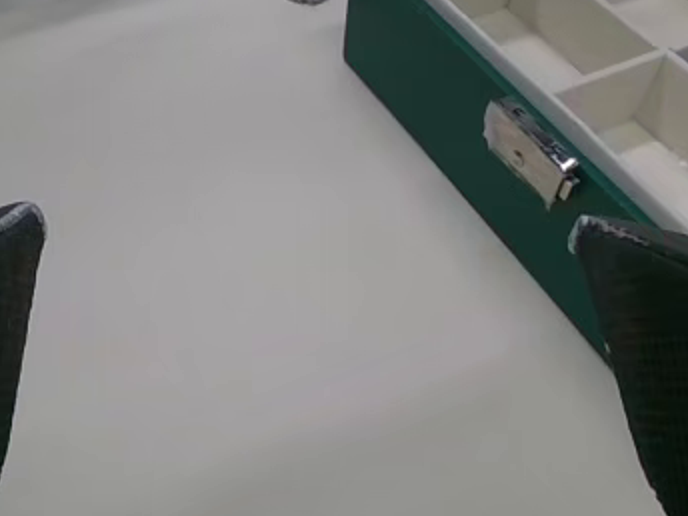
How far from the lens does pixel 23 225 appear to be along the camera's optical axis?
9.1cm

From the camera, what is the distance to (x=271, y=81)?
1.061 ft

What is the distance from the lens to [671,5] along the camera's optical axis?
0.368 meters

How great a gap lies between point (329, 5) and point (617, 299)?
29.1cm

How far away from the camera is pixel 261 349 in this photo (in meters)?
0.247

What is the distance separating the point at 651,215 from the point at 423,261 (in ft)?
0.256

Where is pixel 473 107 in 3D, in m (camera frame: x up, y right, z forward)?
(0.051, 0.043, 0.266)

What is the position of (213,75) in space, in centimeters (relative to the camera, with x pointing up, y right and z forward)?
(7.8, -5.6, 32.4)

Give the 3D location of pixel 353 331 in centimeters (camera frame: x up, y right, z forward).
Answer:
(-2.3, 0.2, 25.3)

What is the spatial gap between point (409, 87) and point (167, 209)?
10.2cm

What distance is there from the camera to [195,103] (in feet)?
1.024

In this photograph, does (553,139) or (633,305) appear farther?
(553,139)

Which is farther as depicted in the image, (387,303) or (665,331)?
(387,303)

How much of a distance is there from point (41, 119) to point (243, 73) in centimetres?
8.7

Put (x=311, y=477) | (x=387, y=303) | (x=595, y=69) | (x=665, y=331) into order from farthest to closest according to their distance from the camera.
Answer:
(x=595, y=69) → (x=387, y=303) → (x=311, y=477) → (x=665, y=331)

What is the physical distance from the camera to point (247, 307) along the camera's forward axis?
0.837 feet

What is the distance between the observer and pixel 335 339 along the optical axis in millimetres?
251

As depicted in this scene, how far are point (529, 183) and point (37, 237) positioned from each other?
177mm

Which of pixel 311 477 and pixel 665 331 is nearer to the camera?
pixel 665 331

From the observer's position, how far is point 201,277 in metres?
0.261

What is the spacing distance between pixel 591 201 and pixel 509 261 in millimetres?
49

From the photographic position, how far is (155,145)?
29.6cm

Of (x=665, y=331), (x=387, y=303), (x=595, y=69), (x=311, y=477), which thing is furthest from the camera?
(x=595, y=69)
